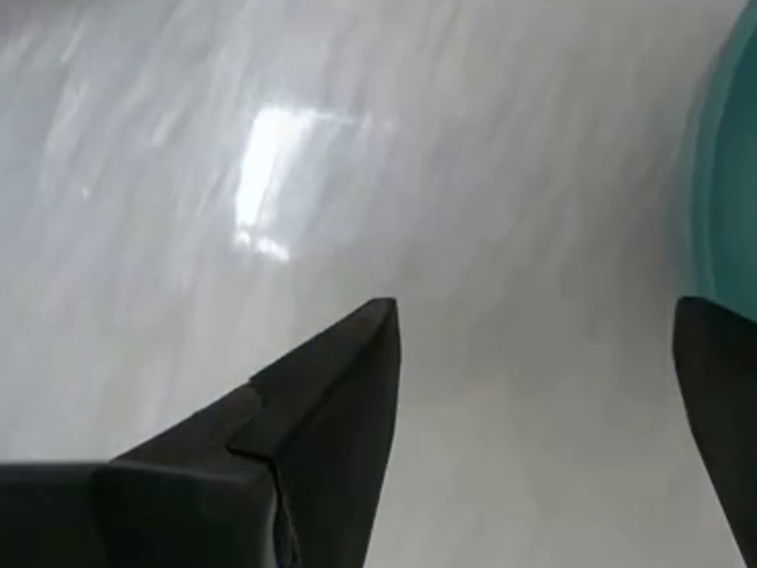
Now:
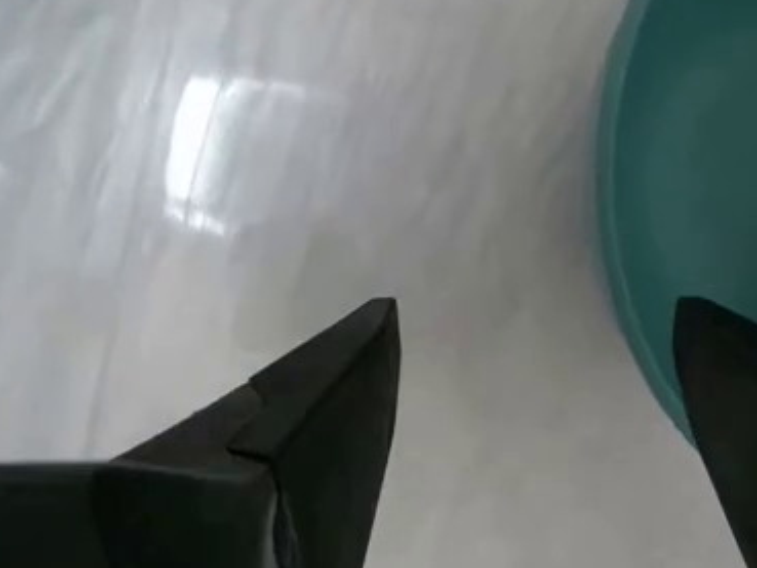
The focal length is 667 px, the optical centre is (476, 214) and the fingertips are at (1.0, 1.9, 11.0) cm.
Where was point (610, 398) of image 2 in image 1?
[678, 428]
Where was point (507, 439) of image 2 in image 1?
[555, 464]
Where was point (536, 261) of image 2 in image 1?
[613, 289]
